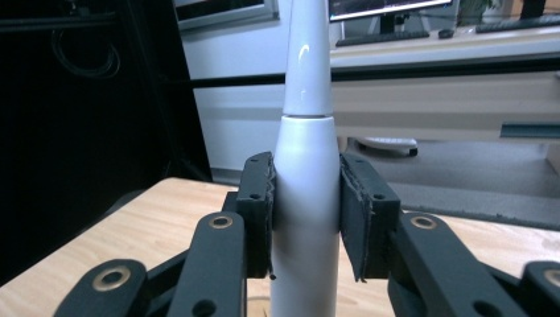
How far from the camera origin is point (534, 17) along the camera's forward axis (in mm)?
1250

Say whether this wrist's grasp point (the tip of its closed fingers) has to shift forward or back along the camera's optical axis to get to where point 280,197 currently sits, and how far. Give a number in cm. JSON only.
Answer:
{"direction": "back", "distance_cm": 1.8}

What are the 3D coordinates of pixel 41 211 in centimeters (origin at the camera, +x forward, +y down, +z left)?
(116.1, 22.0, 97.0)

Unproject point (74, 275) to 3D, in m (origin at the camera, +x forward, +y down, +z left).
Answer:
(0.422, 0.174, 0.304)

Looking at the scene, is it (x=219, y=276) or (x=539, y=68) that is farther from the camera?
(x=539, y=68)

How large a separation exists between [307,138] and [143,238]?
477 millimetres

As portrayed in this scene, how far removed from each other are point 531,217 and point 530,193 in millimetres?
184

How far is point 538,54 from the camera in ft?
2.819

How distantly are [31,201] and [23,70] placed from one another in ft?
1.656

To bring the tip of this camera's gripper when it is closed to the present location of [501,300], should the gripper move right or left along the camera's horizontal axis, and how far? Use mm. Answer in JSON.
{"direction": "right", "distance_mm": 28}

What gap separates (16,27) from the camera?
3.435ft

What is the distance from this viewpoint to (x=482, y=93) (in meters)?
1.086

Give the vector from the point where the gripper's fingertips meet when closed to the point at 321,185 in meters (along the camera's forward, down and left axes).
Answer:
(-0.020, 0.002, -0.005)

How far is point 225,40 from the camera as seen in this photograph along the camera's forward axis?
150.6cm

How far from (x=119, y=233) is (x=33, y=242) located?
0.979 m

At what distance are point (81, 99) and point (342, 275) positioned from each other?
54.14 inches

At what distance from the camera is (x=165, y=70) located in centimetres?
144.9

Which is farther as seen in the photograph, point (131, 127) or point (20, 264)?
point (131, 127)

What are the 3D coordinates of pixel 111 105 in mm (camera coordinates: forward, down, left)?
(1378, -257, 810)

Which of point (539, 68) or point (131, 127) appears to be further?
point (131, 127)

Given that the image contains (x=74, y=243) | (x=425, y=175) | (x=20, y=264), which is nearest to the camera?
(x=74, y=243)

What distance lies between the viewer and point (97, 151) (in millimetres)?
1333

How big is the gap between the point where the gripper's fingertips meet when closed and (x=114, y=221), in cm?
54.6

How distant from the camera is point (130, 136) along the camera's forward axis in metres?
1.471

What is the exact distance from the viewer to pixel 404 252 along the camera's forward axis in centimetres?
6.6

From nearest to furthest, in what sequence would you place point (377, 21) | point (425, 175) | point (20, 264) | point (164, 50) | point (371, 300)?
point (371, 300), point (20, 264), point (164, 50), point (425, 175), point (377, 21)

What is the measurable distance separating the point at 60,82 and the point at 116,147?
1.197 feet
